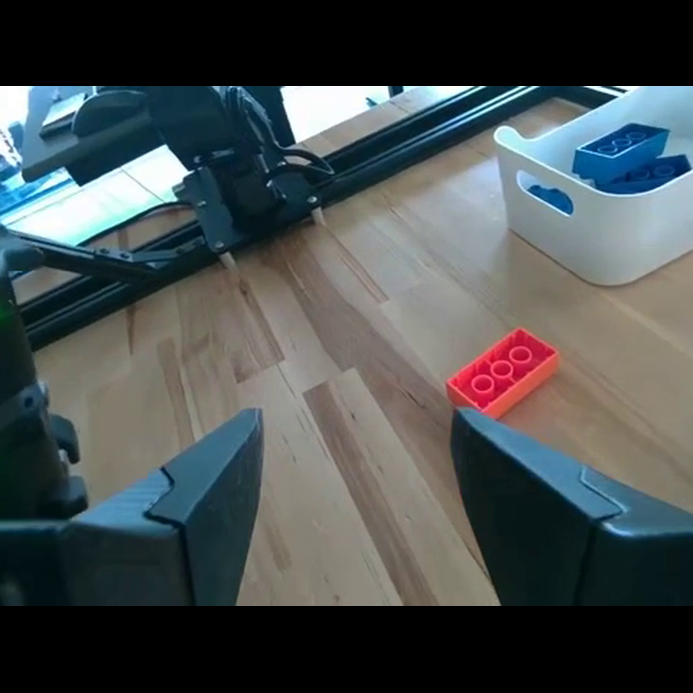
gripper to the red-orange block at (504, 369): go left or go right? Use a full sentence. Relative to the gripper, the red-orange block at (504, 369) is on the right.
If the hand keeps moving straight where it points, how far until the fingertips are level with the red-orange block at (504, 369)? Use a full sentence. Along where the gripper points, the separation between its tips and the red-orange block at (504, 369) is 17.7 cm.
